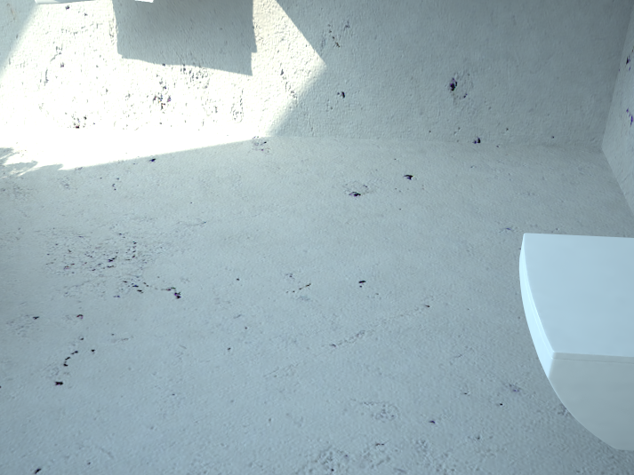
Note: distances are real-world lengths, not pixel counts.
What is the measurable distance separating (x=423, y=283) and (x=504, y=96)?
2.60 ft

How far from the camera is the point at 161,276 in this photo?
6.00 ft

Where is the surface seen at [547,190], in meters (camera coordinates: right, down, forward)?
(0.63, -0.13, 2.17)

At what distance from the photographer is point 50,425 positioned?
4.72 ft

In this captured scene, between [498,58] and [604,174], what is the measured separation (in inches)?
17.6

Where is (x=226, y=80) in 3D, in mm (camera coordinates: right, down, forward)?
(-273, -473, 2368)

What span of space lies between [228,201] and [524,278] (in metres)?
1.10

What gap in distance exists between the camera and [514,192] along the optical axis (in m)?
2.16

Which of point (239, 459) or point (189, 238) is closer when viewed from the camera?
point (239, 459)

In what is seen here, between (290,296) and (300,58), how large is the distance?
0.85 metres

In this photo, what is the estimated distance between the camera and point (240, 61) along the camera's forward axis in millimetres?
2332

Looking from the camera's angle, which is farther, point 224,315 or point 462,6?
point 462,6

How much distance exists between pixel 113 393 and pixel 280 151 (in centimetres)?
106

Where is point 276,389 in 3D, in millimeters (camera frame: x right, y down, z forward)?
(-77, 294, 1521)

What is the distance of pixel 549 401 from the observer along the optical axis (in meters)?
1.50

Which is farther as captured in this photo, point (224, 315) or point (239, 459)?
point (224, 315)

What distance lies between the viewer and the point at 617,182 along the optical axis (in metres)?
2.21

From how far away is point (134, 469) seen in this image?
1356mm

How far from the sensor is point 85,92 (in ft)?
7.97

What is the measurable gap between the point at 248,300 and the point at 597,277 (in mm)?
826

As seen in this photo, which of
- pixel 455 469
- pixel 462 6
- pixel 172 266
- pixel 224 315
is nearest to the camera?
pixel 455 469

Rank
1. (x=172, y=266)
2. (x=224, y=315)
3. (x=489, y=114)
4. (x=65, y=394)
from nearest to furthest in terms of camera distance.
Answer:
(x=65, y=394) < (x=224, y=315) < (x=172, y=266) < (x=489, y=114)

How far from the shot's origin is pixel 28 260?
6.18 ft
